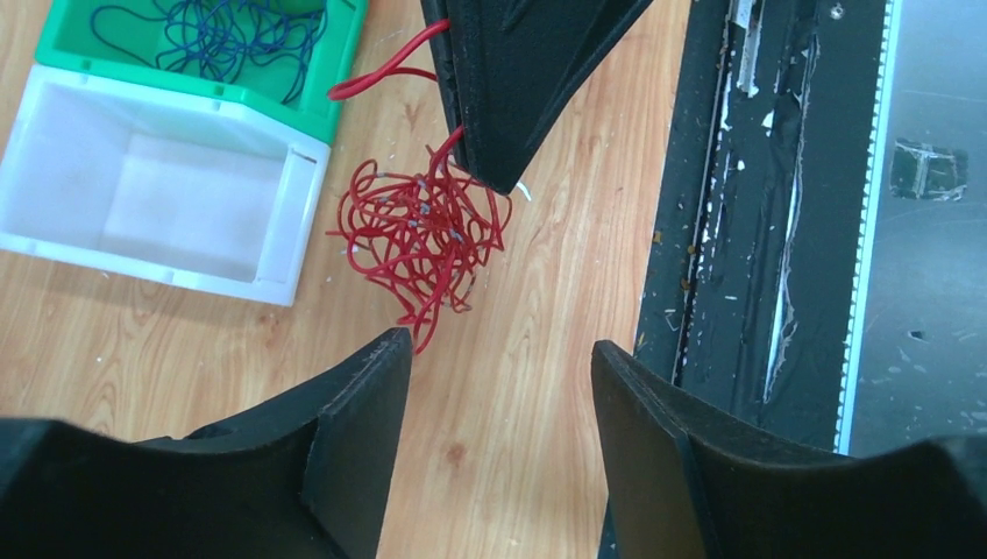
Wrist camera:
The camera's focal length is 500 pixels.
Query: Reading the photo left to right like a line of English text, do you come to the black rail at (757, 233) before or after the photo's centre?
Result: After
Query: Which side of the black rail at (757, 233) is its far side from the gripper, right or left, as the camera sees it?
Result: Right
